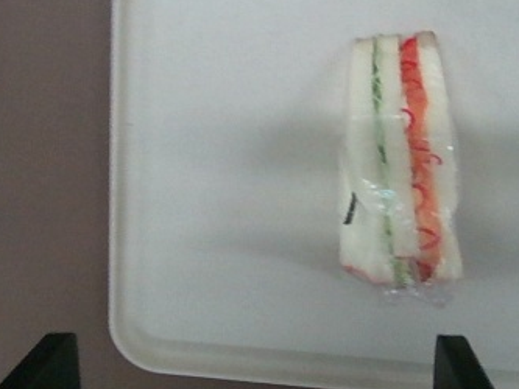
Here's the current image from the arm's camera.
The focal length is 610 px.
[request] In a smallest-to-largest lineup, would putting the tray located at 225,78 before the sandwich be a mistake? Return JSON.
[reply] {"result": "yes"}
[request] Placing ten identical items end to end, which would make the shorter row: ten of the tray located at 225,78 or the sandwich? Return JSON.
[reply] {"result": "the sandwich"}
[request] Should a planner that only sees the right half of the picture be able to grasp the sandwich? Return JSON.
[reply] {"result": "yes"}
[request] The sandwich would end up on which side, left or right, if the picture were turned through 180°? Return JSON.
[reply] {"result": "left"}
